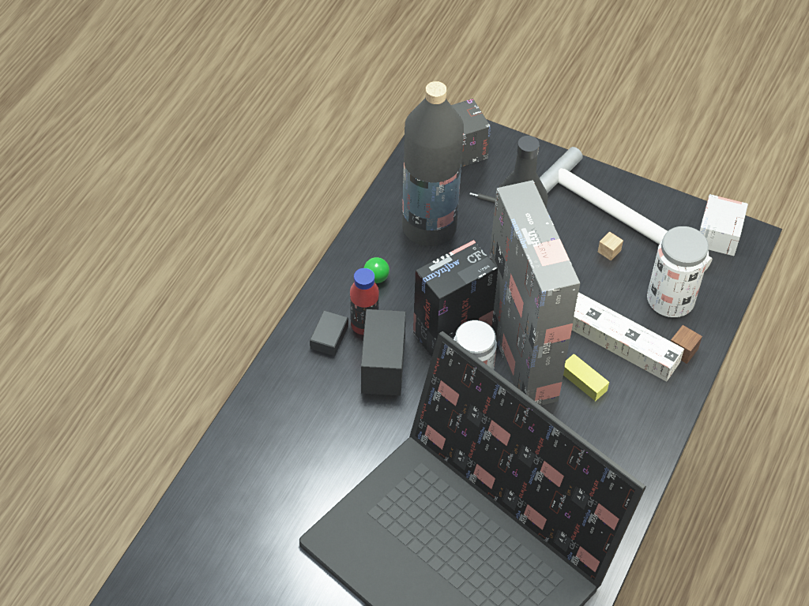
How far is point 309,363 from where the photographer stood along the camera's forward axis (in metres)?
2.304

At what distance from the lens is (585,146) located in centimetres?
349.4

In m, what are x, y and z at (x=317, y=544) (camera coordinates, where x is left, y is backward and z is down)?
(0.119, -2.114, 0.333)

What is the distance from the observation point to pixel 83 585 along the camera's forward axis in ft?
9.295

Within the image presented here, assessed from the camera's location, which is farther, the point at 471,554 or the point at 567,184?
the point at 567,184

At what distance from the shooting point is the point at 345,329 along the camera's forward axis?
233.1cm

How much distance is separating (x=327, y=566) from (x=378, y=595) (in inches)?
3.25

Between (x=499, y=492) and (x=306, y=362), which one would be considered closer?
(x=499, y=492)

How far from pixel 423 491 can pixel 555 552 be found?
20.5cm

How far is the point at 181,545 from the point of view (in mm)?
2122

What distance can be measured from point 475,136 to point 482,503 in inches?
25.42

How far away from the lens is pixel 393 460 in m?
2.194

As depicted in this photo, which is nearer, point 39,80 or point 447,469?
point 447,469

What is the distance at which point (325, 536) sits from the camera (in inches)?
83.53

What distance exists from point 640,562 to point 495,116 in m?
1.155

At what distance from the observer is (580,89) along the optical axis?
3599 millimetres

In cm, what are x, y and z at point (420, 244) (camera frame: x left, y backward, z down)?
(-2.6, -244.0, -9.3)
